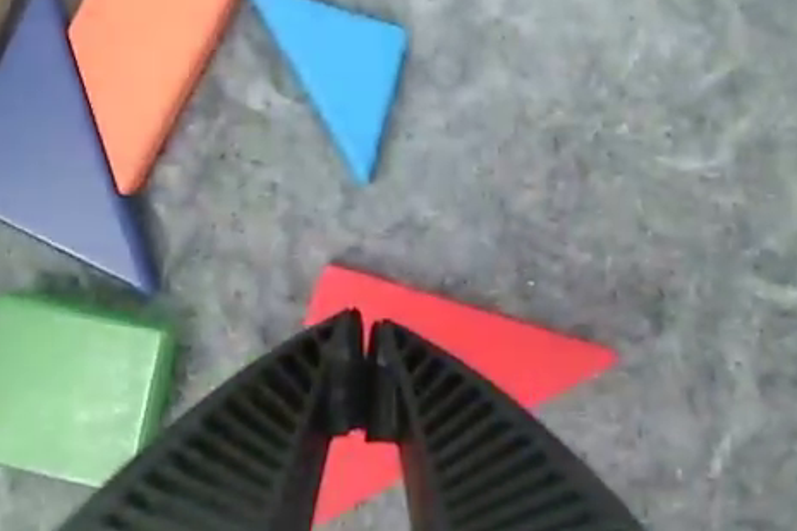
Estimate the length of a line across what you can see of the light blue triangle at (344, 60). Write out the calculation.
Real size: about 2.4 cm
Endpoints: (303, 85), (402, 27)
Size in pixels = sqrt((402 - 303)^2 + (85 - 27)^2) = 115 px
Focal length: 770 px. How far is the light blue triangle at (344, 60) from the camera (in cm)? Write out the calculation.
Depth = focal length * real size / size in pixels = 770 * 2.4 / 115 = 16.1 cm
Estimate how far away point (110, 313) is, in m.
0.160
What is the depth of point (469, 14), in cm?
17.2
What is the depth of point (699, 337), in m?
0.180
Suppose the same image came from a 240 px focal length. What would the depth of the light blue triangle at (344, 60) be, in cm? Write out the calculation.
Depth = focal length * real size / size in pixels = 240 * 2.4 / 115 = 5.0 cm
